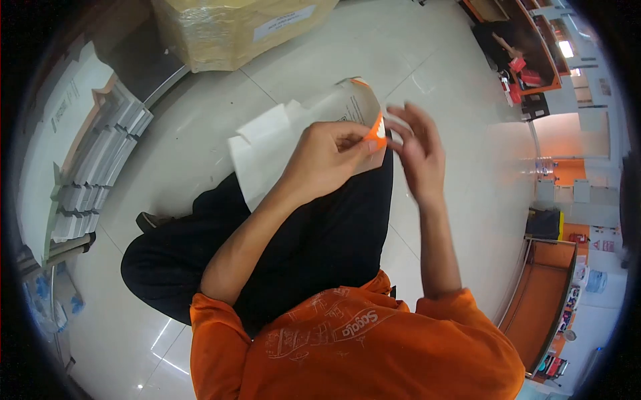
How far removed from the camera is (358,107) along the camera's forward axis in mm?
273

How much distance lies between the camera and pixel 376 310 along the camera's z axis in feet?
0.828

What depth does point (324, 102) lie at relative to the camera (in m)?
0.308

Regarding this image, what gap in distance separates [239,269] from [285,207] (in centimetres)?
11.4

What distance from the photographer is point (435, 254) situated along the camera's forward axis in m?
0.291

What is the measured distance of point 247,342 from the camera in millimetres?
239

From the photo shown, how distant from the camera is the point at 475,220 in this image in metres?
0.775

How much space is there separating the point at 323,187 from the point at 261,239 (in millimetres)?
102

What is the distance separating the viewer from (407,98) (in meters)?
0.943

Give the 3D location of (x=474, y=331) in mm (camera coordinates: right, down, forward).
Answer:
(181, 156, 157)

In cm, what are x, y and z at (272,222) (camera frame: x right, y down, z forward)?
(-6.0, 2.4, 22.8)

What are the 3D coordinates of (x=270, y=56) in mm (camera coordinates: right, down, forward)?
(-160, -428, 474)

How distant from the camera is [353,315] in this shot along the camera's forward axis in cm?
27.8

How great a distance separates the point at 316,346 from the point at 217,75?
2.135ft

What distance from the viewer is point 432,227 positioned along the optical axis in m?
0.282
